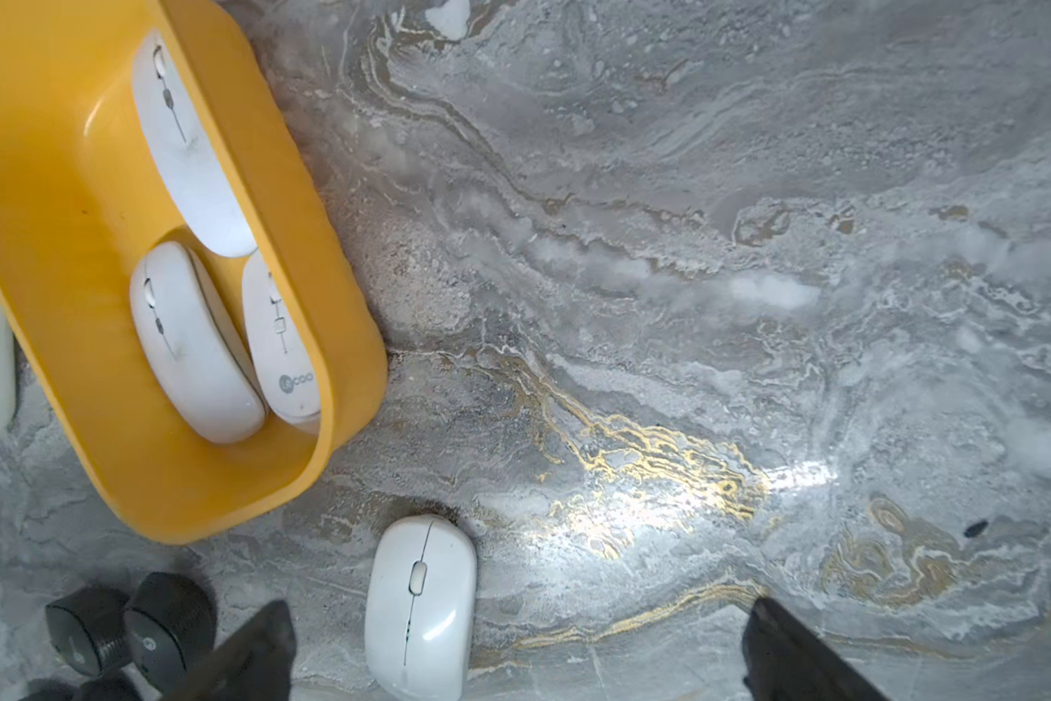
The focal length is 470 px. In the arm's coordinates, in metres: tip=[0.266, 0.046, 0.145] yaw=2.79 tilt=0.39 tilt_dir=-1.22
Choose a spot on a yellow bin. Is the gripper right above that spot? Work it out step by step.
Yellow bin: at (17, 167)
Going straight down, the gripper lands at: (603, 423)
Error right in the picture ≈ -0.317 m
Error up in the picture ≈ 0.118 m
Picture right, in the arm's axes = (cos(yaw), sin(yaw)) = (cos(2.79), sin(2.79)) = (-0.939, 0.344)
Picture up, in the arm's axes = (-sin(yaw), cos(yaw)) = (-0.344, -0.939)
Move = error right * picture right + error up * picture up = -0.317 * (-0.939, 0.344) + 0.118 * (-0.344, -0.939) = (0.257, -0.220) m
Target = tip + move = (0.266, 0.046) + (0.257, -0.220) = (0.523, -0.174) m
Distance to move = sqrt(0.257^2 + (-0.220)^2) = 0.338 m
Lined up (within 0.02 m)? 0.338 >= 0.02, so no
